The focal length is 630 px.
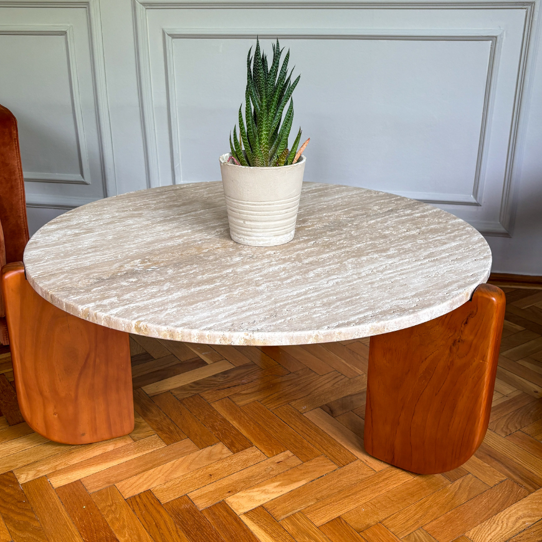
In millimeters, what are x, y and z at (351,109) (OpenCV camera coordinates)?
(227, -460, 1791)

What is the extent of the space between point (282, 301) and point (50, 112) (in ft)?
4.64

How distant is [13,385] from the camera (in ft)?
4.40

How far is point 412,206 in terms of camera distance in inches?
49.0

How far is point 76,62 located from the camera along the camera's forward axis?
1.87 m

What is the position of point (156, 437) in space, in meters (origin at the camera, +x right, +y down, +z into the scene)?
(-0.22, 0.31, 1.20)

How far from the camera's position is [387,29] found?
1.69m

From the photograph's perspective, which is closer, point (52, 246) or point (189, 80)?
point (52, 246)

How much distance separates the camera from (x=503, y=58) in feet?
5.43

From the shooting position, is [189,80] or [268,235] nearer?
[268,235]

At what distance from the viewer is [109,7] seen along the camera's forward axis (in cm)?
179

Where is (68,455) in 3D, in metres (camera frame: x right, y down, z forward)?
(-0.37, 0.33, 1.14)

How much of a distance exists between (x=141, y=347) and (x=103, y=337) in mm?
435

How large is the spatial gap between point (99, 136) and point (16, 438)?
1.06 meters

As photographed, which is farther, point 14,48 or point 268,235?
point 14,48

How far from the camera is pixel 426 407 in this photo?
3.45ft

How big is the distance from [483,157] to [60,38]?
1279 mm

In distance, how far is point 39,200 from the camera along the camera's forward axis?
2.06 metres

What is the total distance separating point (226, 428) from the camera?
4.00 feet

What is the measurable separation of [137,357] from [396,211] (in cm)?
69

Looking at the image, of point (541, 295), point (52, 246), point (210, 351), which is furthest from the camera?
point (541, 295)

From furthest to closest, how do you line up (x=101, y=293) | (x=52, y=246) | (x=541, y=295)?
(x=541, y=295), (x=52, y=246), (x=101, y=293)

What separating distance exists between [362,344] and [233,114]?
790 millimetres
